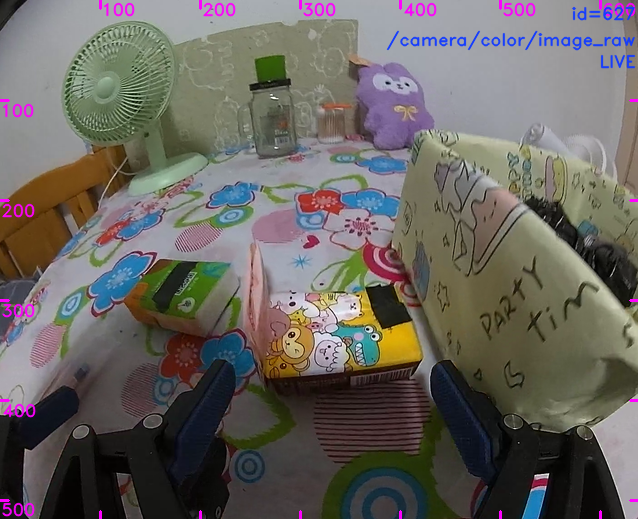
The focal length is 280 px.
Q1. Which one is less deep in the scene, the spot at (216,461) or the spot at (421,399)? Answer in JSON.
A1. {"estimate": "spot at (216,461)"}

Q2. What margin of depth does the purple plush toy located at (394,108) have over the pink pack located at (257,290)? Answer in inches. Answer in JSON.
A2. {"estimate_in": 12.0}

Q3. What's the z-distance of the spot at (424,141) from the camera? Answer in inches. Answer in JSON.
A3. {"estimate_in": 5.3}

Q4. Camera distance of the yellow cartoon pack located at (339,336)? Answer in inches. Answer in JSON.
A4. {"estimate_in": 5.1}

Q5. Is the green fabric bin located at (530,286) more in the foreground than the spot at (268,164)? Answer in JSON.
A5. {"estimate": true}

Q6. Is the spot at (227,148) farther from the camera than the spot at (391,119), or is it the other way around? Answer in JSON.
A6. {"estimate": "spot at (227,148)"}

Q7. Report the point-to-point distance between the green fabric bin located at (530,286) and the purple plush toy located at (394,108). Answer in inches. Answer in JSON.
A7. {"estimate_in": 18.8}

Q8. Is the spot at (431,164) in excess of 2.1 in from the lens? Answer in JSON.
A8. {"estimate": true}

